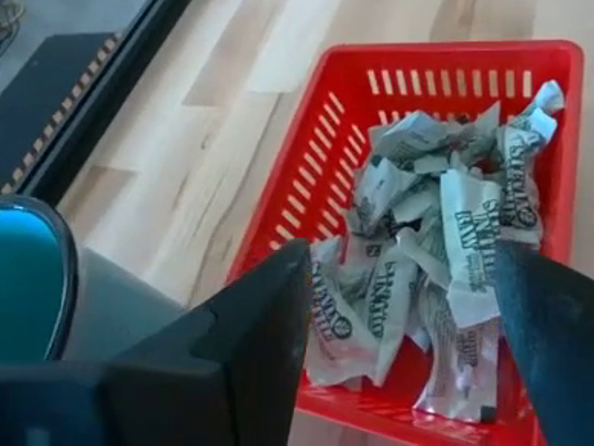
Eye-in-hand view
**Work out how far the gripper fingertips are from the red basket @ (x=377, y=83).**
roughly 0.140 meters

